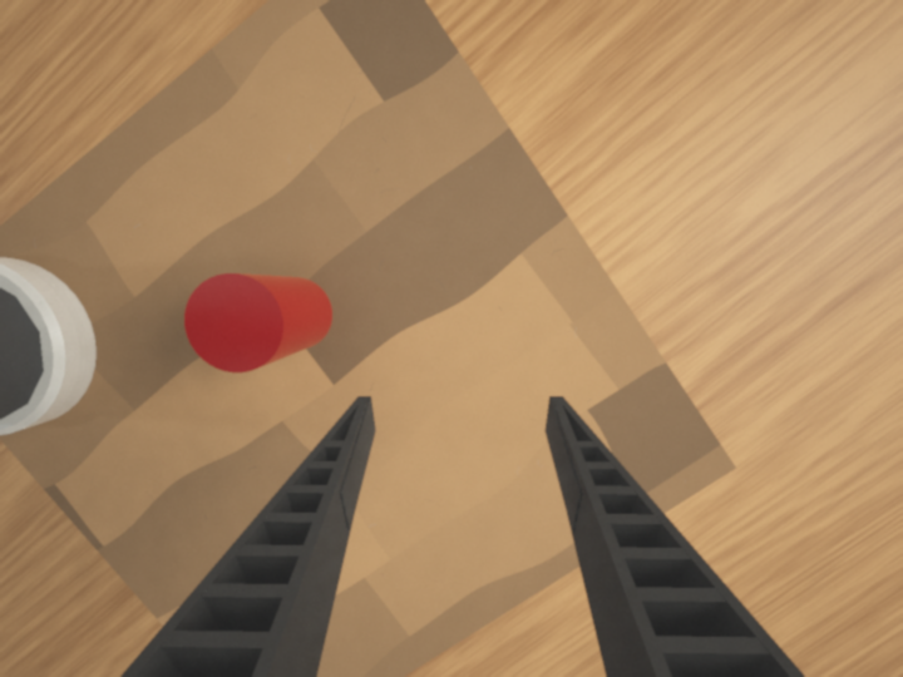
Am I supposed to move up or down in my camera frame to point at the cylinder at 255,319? up
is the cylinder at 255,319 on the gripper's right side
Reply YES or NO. NO
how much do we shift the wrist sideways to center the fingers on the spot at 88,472 left 20.5 centimetres
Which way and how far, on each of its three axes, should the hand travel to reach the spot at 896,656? right 25.0 centimetres, down 18.3 centimetres, forward 1.1 centimetres
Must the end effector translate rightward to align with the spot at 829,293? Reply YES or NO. YES
